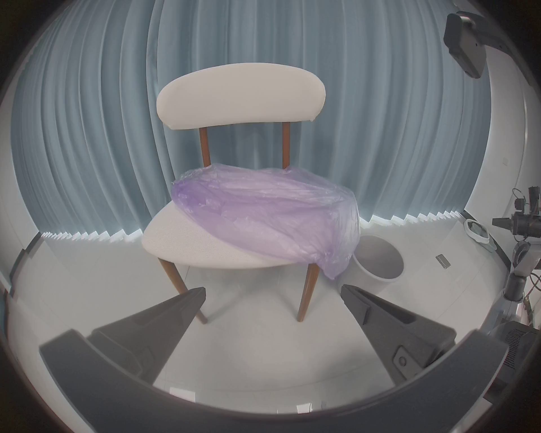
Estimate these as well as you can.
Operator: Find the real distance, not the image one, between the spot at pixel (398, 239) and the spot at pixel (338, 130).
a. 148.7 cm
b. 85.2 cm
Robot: b.
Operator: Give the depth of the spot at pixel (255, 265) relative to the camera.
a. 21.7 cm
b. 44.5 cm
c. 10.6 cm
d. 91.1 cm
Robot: a.
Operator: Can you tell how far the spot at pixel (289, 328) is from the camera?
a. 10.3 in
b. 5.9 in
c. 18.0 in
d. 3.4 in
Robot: c.
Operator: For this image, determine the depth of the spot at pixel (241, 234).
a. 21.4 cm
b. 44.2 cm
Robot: a.
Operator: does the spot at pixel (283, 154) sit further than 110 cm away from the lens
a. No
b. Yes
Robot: a.
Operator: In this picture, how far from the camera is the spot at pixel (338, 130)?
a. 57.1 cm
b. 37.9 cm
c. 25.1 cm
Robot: a.
